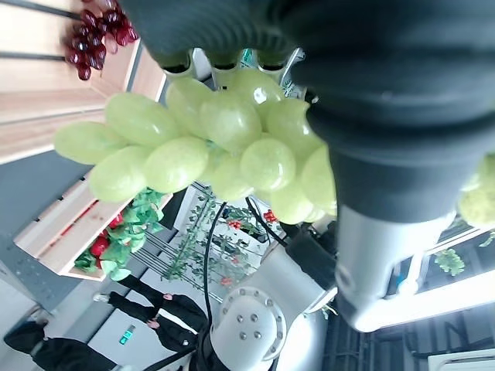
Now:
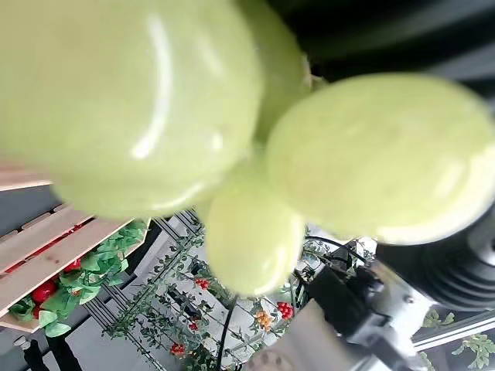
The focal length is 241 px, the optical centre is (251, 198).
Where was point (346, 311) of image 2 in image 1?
hidden
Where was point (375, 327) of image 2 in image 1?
hidden
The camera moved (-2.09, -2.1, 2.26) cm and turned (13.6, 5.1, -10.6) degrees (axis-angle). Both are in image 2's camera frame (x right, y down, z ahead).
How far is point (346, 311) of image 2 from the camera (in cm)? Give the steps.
Match in image 1: hidden, so can't triangulate
Depth ≈ 16.5 cm
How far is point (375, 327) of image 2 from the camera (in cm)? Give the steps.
Match in image 1: hidden, so can't triangulate
Depth ≈ 16.2 cm
